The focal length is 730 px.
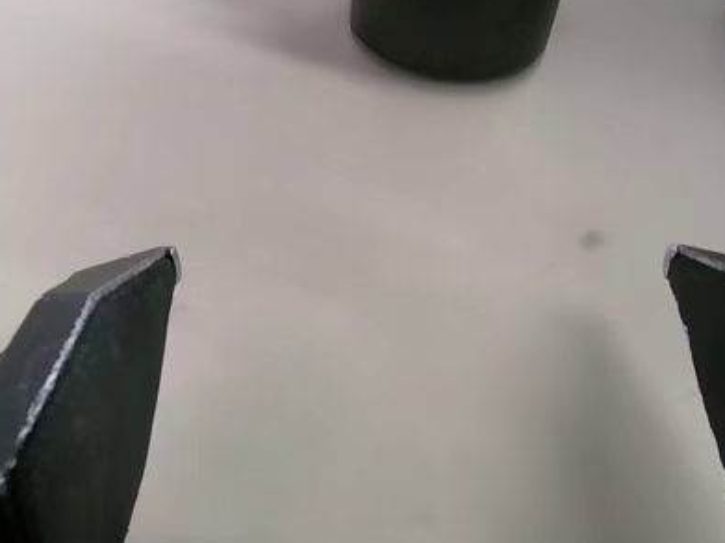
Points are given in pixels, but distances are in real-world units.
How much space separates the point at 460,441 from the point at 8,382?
0.217 feet

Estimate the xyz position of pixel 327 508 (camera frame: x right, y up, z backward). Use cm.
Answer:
(-0.5, -3.2, -10.2)

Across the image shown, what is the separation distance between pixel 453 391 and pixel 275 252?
0.040 meters

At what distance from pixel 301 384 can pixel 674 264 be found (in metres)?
0.056

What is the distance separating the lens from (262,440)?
0.352 ft

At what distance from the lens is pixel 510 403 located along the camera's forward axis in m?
0.115

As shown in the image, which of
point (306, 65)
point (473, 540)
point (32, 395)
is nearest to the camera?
point (32, 395)

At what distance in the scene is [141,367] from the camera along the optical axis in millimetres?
86

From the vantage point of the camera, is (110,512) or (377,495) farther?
(377,495)

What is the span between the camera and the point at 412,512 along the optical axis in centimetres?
10.3

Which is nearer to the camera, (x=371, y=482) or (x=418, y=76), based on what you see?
(x=371, y=482)

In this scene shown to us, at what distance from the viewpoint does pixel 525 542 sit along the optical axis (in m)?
0.100

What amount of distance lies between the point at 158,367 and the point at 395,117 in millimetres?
92

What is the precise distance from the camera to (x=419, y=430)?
0.111 m

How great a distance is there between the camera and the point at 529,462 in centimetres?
10.8

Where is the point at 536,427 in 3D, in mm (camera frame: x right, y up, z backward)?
(26, -23, -112)

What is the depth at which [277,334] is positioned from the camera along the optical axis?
0.119 m

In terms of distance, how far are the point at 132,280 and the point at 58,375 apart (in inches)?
0.79

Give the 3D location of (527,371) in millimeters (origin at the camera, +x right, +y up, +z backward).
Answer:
(26, -16, -118)

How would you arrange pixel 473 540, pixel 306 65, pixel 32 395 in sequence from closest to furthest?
1. pixel 32 395
2. pixel 473 540
3. pixel 306 65

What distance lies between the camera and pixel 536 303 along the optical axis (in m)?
0.127
